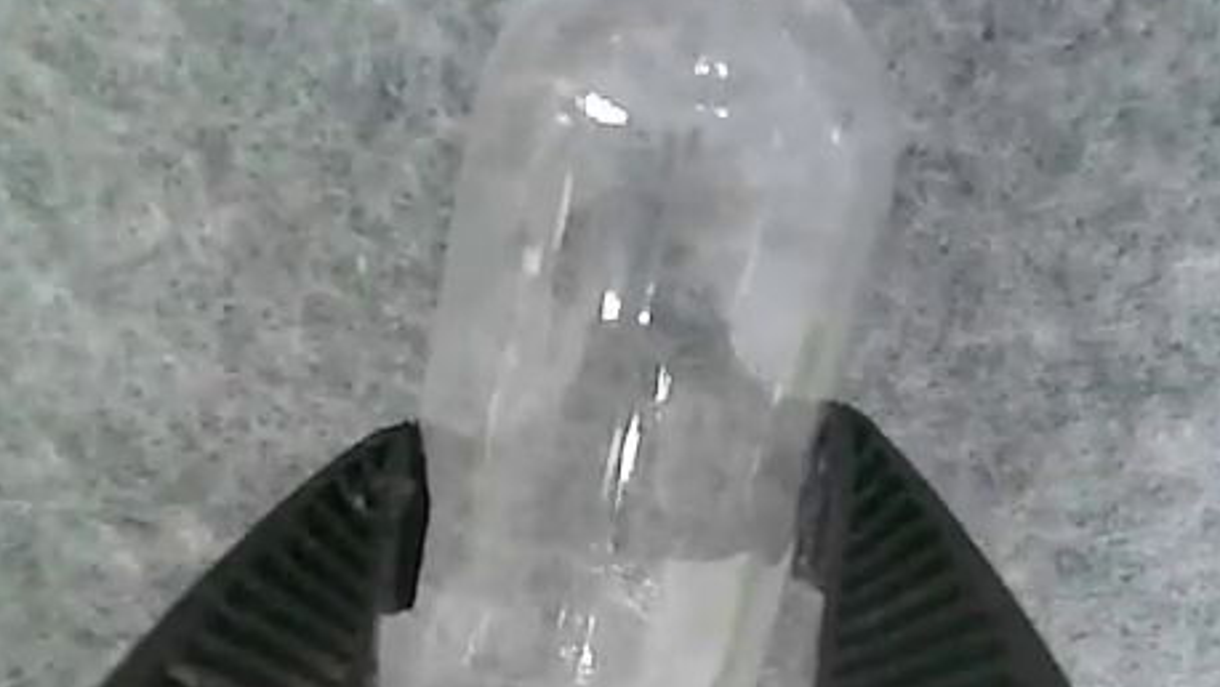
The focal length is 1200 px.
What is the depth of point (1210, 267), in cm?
15.1
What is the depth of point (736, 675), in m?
0.15
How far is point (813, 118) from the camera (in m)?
0.13
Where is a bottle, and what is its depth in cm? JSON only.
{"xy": [672, 187], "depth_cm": 13.1}
